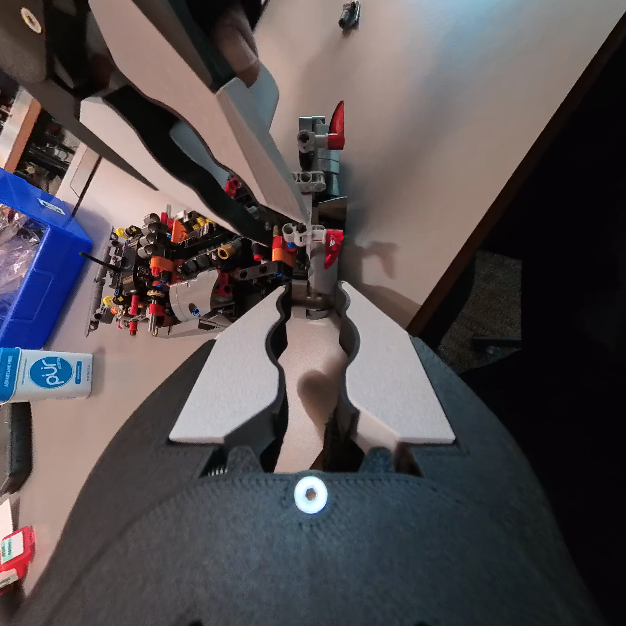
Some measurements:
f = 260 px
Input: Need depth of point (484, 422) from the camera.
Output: 6.6 cm or so.
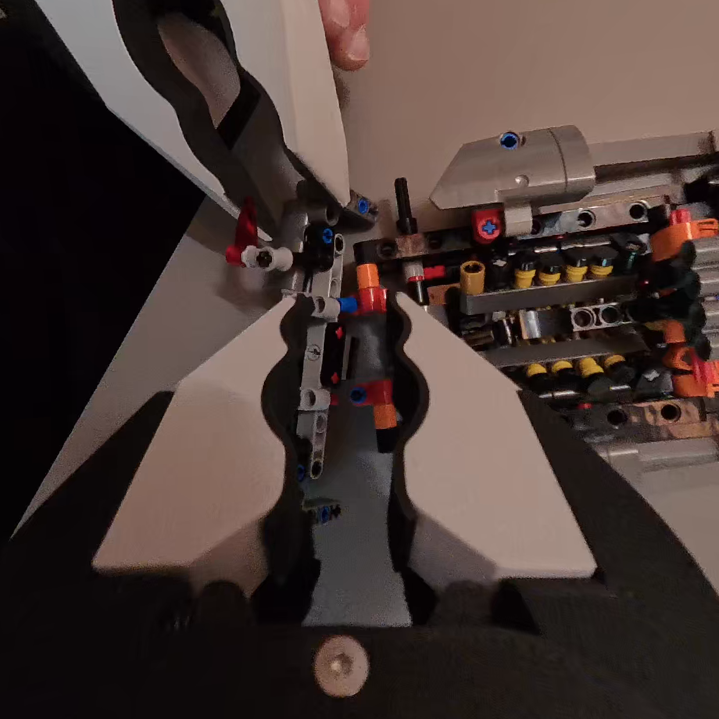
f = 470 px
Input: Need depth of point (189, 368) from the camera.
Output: 18.9 cm or so.
